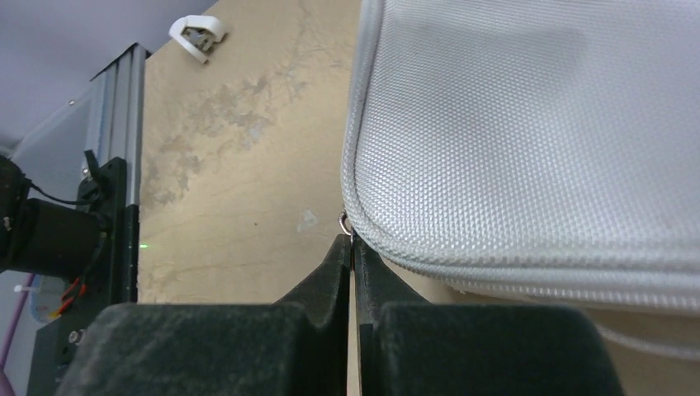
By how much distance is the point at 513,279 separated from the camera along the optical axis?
93 mm

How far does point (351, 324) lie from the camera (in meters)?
0.080

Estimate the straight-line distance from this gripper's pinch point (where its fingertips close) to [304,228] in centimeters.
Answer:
10.8

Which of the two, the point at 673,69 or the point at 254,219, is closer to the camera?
the point at 673,69

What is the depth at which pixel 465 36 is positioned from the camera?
0.130 meters

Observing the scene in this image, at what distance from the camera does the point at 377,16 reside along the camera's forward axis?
5.88 inches

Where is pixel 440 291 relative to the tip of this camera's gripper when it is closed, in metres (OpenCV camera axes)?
(0.047, 0.032, 0.045)

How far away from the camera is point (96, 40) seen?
465mm

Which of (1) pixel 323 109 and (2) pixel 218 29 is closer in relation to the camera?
(1) pixel 323 109

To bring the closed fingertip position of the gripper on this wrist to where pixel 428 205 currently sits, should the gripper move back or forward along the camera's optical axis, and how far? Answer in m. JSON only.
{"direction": "back", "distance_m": 0.042}

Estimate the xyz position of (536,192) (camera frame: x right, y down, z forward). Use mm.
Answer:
(49, -3, 98)

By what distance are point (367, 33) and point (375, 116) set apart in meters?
0.043

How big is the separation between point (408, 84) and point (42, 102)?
0.621 m

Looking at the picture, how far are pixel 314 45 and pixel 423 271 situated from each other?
27.1cm

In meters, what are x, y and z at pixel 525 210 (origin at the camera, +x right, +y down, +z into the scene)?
(0.045, 0.002, 0.096)

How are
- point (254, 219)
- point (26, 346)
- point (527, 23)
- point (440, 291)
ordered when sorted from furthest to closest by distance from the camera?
point (26, 346), point (254, 219), point (440, 291), point (527, 23)

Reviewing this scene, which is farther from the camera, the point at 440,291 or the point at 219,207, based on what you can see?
the point at 219,207

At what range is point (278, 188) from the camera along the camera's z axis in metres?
0.277

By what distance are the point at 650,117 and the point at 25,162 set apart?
2.343 ft

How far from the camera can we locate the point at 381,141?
4.92 inches

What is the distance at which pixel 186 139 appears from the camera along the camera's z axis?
0.359 m

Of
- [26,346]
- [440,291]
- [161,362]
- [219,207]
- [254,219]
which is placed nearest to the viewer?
[161,362]

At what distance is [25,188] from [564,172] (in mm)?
386

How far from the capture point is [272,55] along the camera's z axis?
13.36 inches

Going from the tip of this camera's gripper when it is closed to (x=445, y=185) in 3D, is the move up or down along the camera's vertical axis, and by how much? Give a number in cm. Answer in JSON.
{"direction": "up", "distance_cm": 2.1}

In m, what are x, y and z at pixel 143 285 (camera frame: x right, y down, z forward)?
(-0.188, 0.072, 0.312)

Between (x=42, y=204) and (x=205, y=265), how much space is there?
6.16 inches
